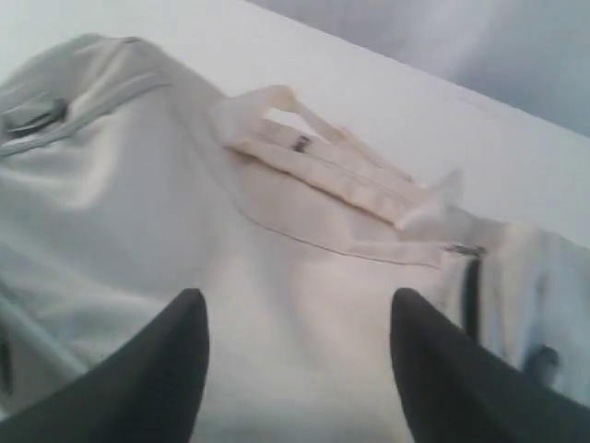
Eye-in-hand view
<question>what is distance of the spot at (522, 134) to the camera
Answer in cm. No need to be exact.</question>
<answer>60cm</answer>
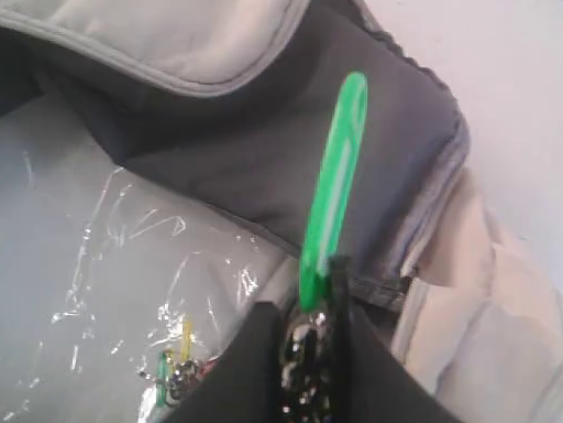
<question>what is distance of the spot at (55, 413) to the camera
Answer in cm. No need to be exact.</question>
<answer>31cm</answer>
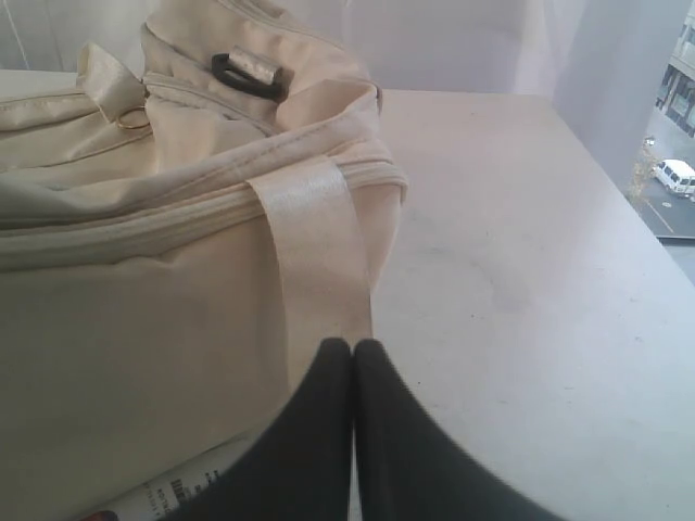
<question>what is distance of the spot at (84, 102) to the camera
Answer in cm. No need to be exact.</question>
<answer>44cm</answer>
